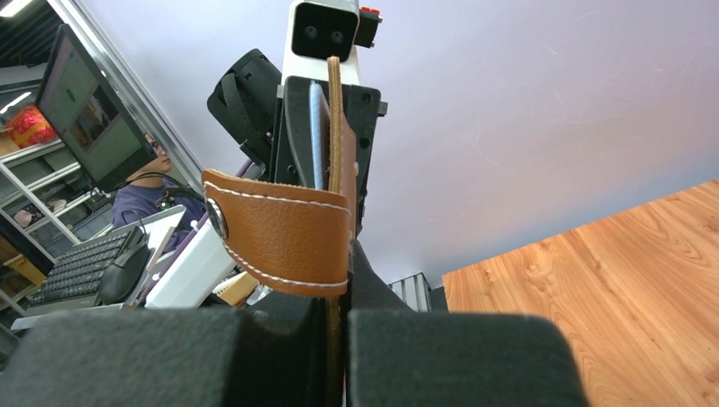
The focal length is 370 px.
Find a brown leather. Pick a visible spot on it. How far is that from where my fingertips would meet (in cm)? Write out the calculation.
Where the fingertips would meet: pixel (341, 249), depth ~ 14.9 cm
Brown leather: pixel (288, 220), depth ~ 8.2 cm
Forward = object depth - fingertip depth = 8.2 - 14.9 = -6.7 cm
Right of the fingertips ~ -0.9 cm
Down from the fingertips ~ -1.5 cm
Straight-line distance = sqrt(forward**2 + right**2 + down**2) = sqrt((-6.7)**2 + (-0.9)**2 + (-1.5)**2) = 6.9 cm
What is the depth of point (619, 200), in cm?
68.4
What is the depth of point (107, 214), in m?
4.007
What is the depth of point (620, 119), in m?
0.623
